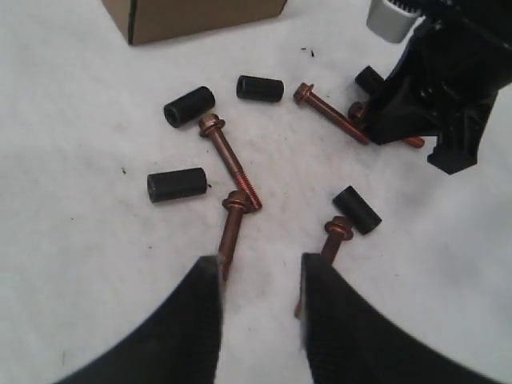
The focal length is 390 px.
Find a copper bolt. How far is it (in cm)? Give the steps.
Position in the image: (212, 124)
Edges: (204, 117), (256, 193)
Apparent size = √((256 - 204)² + (193 - 117)²) = 92 px
Physical size ≈ 6.5 cm
Depth = focal length × physical size / apparent size = 390 × 6.5 / 92 = 27.6 cm
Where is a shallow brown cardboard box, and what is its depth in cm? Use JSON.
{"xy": [145, 22], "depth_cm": 28.1}
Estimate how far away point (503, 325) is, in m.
0.298
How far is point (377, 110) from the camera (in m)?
0.317
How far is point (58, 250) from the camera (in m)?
0.216
